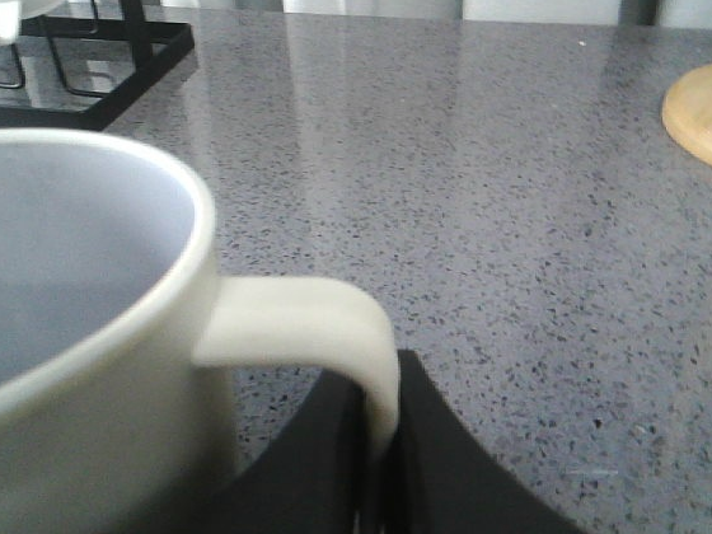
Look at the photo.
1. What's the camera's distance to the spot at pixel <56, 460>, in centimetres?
Depth: 7.2 cm.
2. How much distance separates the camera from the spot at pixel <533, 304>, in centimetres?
I'd say 21.9 cm.
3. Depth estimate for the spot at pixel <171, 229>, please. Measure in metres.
0.107 m.
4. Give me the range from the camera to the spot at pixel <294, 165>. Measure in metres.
It's roughly 0.298 m from the lens.
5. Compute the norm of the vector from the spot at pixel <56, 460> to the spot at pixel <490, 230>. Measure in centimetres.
Around 20.4 cm.
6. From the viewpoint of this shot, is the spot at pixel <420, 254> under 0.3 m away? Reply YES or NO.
YES
